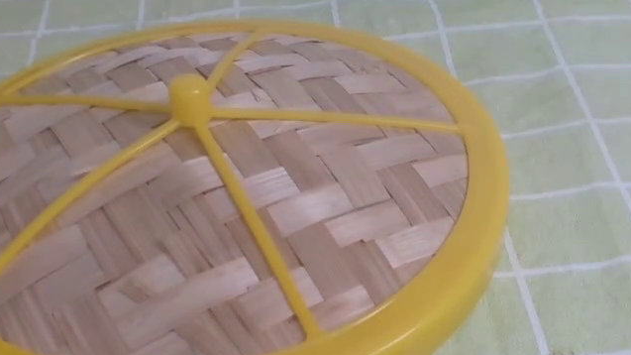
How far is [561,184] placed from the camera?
0.350 m

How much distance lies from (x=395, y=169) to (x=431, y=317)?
7.2cm

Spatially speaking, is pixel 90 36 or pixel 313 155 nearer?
pixel 313 155

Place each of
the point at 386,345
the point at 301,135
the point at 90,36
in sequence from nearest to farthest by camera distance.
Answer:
the point at 386,345 < the point at 301,135 < the point at 90,36

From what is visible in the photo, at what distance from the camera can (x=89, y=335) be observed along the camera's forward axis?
0.268m

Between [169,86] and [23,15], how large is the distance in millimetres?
169

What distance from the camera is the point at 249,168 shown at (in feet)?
1.063

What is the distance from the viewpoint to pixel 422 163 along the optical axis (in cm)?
32.7

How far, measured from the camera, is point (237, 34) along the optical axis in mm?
400

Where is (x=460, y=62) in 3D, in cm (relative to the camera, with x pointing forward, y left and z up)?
(42.3, -6.8, 5.3)

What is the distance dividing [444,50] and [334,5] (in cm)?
7.2

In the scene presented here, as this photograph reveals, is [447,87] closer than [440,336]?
No

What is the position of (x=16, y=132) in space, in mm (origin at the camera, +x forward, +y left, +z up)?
(351, 115, 17)

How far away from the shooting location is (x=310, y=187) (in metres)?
0.317

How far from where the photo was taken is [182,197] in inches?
12.29

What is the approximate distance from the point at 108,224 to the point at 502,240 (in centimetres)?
13.4

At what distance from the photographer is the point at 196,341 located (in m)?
0.264

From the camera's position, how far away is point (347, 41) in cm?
39.7

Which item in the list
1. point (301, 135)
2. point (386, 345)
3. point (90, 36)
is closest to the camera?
point (386, 345)

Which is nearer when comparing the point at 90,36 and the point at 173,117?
the point at 173,117

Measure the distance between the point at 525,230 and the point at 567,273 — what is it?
0.99 inches

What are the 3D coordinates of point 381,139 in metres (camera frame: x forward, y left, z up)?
(0.339, -0.025, 0.014)

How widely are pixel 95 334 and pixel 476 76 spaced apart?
221 millimetres
